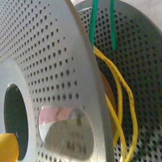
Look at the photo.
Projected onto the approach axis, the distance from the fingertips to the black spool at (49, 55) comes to 0.01 m.
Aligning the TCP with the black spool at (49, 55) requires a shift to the left.
